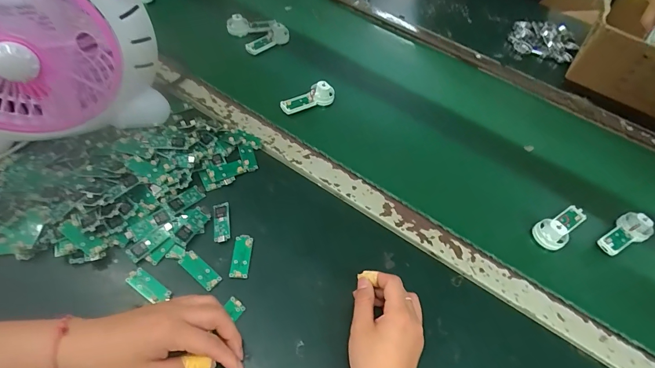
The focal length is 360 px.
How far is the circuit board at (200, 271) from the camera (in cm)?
38.8
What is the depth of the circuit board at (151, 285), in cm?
37.3
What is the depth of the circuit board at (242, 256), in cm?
40.6
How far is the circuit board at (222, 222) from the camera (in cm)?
42.6
